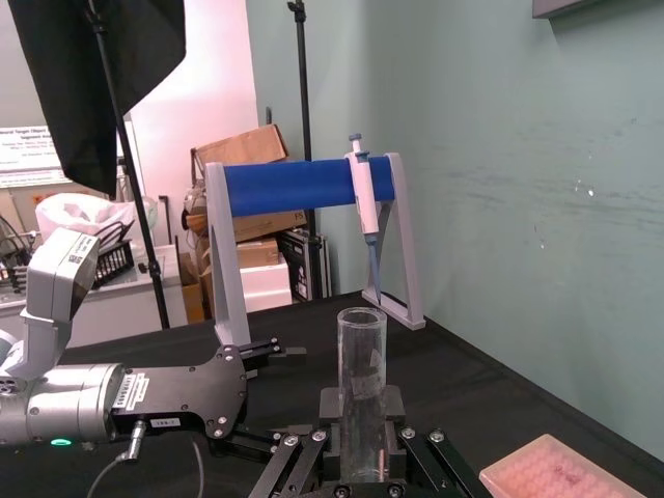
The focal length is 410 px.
Is the test tube at less than 11 inches from the camera? Write "absent" for anything that's not in the picture.
=> Yes
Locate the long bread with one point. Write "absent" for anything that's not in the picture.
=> absent
